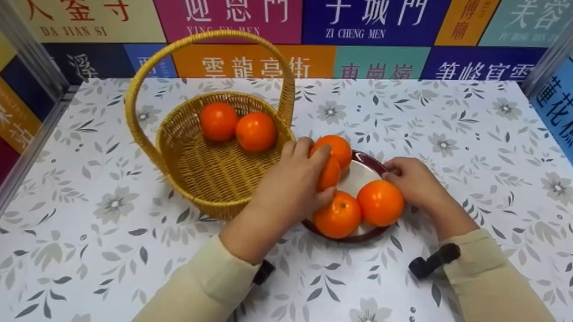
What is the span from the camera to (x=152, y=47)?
29.63 inches

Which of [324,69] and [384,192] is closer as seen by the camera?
[384,192]

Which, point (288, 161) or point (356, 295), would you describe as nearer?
point (288, 161)

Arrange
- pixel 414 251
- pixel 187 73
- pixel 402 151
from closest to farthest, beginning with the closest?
pixel 414 251 < pixel 402 151 < pixel 187 73

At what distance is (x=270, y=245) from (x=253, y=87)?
498 mm

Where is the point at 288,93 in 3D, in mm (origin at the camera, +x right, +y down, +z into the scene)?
(3, -116, 530)

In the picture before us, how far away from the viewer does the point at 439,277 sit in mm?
475

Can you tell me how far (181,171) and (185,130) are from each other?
89 mm

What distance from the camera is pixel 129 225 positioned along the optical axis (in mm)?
539

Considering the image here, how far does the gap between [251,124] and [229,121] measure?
4.6 centimetres

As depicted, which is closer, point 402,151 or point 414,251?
point 414,251

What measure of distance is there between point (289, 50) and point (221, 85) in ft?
0.622

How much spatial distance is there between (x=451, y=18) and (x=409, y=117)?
228mm

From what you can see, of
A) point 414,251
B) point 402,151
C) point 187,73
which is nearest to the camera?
point 414,251

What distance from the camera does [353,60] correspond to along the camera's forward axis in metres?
0.753

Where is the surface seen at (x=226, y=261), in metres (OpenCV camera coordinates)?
(-0.069, 0.115, 0.347)

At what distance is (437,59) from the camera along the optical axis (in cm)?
75.3

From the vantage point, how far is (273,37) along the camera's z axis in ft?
2.332

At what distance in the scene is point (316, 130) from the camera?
67.9cm

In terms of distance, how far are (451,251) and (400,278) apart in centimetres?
9.4

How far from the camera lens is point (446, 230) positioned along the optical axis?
0.440 m

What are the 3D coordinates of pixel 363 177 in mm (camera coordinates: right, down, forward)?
(151, 32, 591)

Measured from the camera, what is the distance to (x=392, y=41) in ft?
2.353
